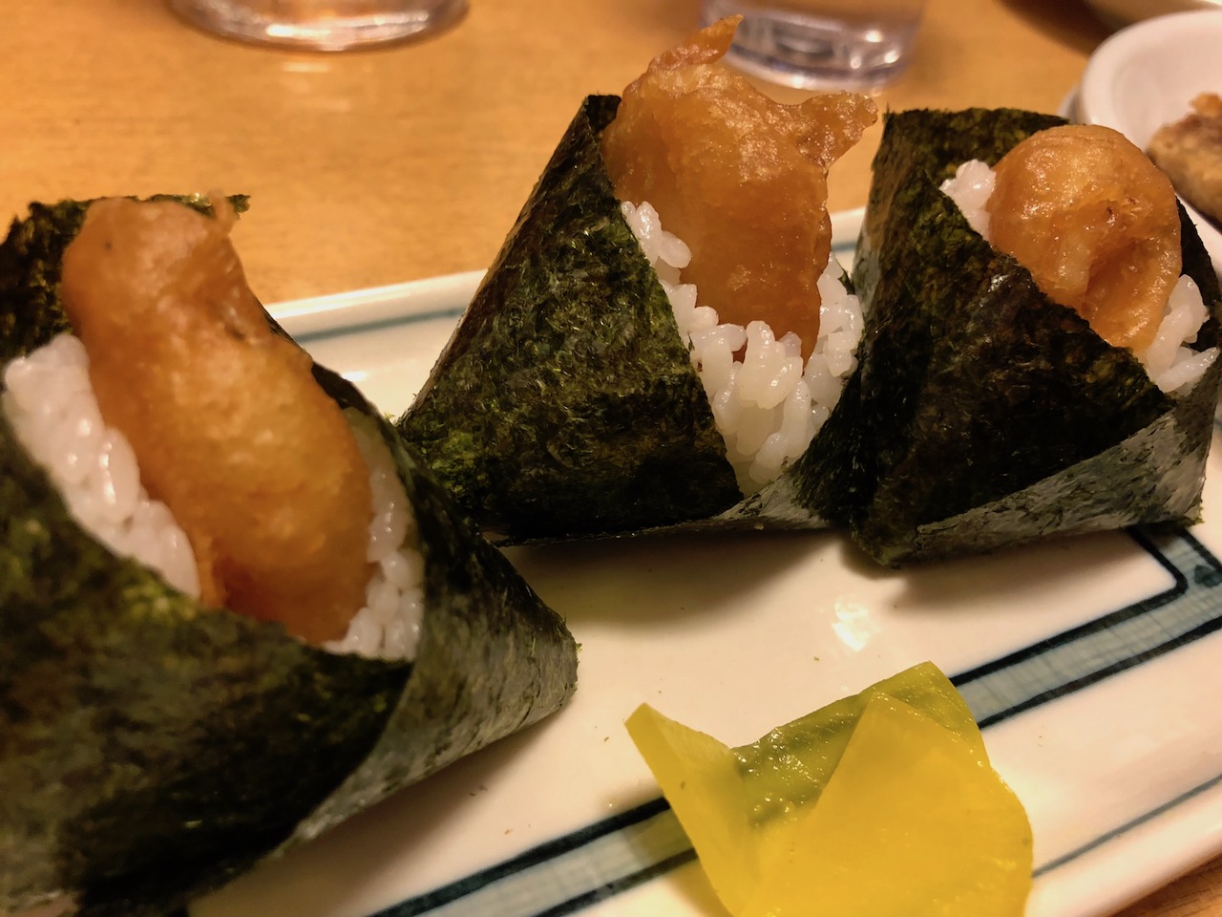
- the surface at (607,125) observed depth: 21 centimeters
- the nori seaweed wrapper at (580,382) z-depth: 19 centimeters
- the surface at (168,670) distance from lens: 15 centimeters
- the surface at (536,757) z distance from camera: 18 centimeters
